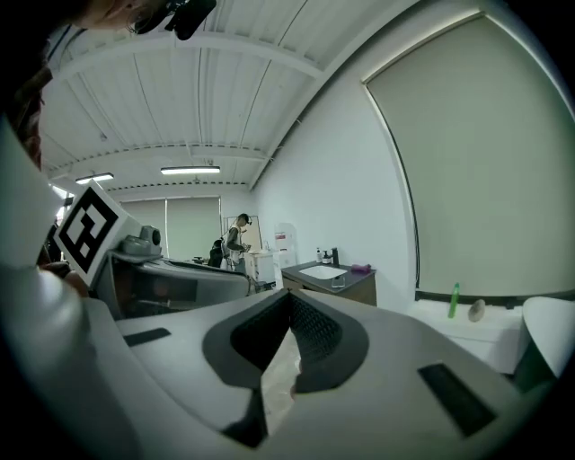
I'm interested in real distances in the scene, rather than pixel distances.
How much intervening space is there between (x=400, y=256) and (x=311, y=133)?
1727 millimetres

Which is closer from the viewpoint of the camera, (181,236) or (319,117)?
(319,117)

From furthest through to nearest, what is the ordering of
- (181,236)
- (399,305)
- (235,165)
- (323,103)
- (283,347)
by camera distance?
(181,236)
(235,165)
(323,103)
(283,347)
(399,305)

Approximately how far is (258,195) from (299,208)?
2356 millimetres

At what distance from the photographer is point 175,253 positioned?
3.567 metres

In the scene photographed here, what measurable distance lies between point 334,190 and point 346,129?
626 mm

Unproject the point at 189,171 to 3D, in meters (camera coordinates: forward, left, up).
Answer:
(2.348, 2.051, 1.115)

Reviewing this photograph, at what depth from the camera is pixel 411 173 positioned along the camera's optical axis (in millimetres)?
819

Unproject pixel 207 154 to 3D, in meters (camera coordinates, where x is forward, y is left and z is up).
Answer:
(2.280, 1.602, 1.401)

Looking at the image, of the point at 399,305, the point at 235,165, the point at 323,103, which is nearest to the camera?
the point at 399,305

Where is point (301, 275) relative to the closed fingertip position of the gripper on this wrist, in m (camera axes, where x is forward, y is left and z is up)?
(1.090, -0.127, -0.407)

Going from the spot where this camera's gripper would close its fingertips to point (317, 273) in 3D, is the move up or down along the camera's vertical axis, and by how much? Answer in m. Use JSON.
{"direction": "down", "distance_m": 0.391}

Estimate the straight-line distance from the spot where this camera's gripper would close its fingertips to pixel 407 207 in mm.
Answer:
1156

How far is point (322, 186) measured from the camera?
1.527 m

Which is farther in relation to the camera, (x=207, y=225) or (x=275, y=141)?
(x=207, y=225)

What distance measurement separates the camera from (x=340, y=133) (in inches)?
46.72

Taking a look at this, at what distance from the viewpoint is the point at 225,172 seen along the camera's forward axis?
357.2cm

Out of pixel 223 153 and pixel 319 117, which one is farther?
pixel 223 153

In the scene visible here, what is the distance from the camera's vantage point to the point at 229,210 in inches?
171.21

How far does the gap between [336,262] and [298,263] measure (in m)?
0.889

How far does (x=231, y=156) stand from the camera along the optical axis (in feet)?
8.206

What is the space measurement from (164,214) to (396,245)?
18.143ft

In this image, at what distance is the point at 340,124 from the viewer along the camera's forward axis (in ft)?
3.855

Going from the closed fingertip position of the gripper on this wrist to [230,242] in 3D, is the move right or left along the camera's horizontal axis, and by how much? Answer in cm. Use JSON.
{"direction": "left", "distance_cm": 106.0}

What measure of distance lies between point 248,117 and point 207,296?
8.250ft

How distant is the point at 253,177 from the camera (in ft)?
12.822

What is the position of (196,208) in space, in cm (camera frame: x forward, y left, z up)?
(399.8, 304.2, 53.4)
